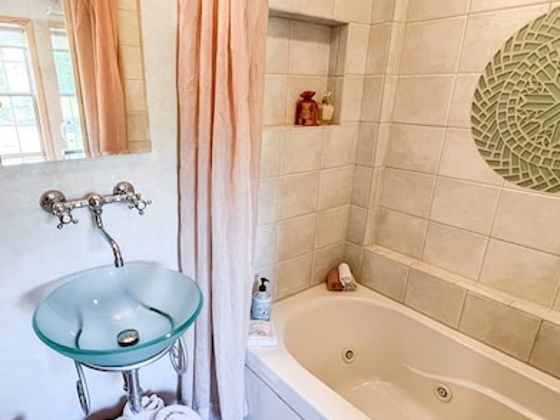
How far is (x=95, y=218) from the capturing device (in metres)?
1.04

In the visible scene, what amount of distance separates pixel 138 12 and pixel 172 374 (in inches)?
50.4

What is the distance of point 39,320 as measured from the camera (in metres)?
0.86

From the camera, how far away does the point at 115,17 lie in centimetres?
100

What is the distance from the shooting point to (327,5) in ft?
4.79

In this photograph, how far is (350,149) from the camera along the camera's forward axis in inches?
68.5

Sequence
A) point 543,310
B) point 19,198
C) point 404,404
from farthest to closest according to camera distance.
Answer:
point 404,404, point 543,310, point 19,198

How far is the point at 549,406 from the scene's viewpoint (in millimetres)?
1275

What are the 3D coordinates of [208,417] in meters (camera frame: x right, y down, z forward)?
(-0.30, 0.85, 1.40)

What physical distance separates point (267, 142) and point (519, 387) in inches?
50.2

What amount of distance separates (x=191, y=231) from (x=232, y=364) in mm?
504

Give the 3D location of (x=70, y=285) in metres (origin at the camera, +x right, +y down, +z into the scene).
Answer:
(-0.63, 0.23, 1.00)

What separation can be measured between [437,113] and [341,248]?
75 centimetres

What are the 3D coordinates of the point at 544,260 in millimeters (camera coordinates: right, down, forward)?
(902, 180, 1334)

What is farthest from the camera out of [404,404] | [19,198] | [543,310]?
[404,404]

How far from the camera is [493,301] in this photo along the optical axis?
143 centimetres

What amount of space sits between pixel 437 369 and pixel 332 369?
442 millimetres

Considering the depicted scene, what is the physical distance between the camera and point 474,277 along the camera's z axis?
153 cm

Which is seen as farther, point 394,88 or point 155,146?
point 394,88

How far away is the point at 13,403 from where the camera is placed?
1.00m

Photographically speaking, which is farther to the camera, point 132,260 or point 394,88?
point 394,88

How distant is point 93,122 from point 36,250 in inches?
15.7

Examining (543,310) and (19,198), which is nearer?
(19,198)
